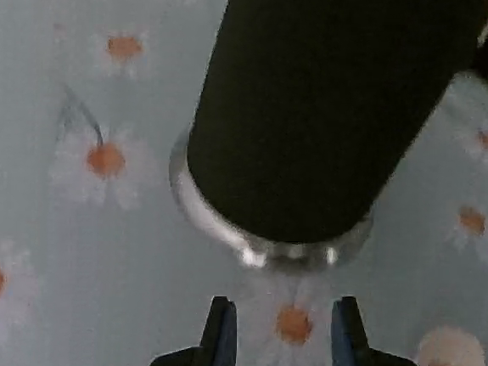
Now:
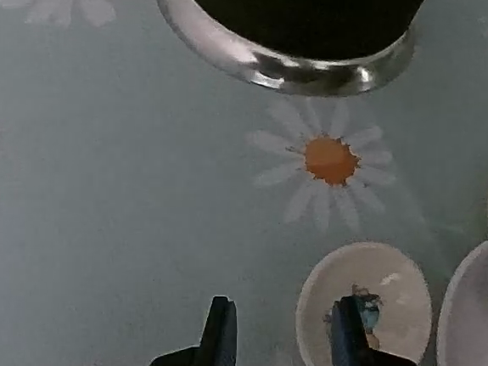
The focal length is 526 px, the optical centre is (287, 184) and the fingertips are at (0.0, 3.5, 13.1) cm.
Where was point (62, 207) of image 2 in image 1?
[97, 347]
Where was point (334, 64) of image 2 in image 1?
[303, 246]
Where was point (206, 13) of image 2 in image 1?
[208, 202]
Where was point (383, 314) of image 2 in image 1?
out of view
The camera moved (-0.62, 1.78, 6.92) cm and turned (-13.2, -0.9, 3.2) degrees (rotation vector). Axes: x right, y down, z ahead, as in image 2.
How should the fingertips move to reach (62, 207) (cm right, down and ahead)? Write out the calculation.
Match in image 1: (97, 347)
Lens distortion: significant, but it mostly cancels in the depth
Corrected for the turn = (97, 347) rotated by (13.2, 0.9, -3.2) degrees = (120, 230)
Parallax in x = 120 - 62 = 58 px
Pixels from centre = 120 - 287 = -167 px
Depth = (focal length * move right - pixels from centre * move ahead) / parallax = (526 * (-0.62) - (-167) * 6.92) / 58 = (-326.12 - (-1155.64)) / 58 = 829.52 / 58 = 14.3 cm
Right of the camera: about -6.6 cm
Down from the camera: about 0.7 cm
From the fingertips = (right, down, depth) - fingertips = (-6.6, 0.7, 14.3) - (0.0, 3.5, 13.1) = (-6.6, -2.8, 1.2) cm
Between the fingers? no
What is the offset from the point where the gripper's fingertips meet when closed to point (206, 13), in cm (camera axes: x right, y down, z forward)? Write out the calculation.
Match in image 1: (208, 202)
Lens distortion: too large to triangulate
Depth: about 18.9 cm
Right of the camera: about -3.1 cm
Down from the camera: about -6.4 cm
From the fingertips = (right, down, depth) - fingertips = (-3.1, -6.4, 18.9) - (0.0, 3.5, 13.1) = (-3.1, -9.9, 5.8) cm
Between the fingers? no
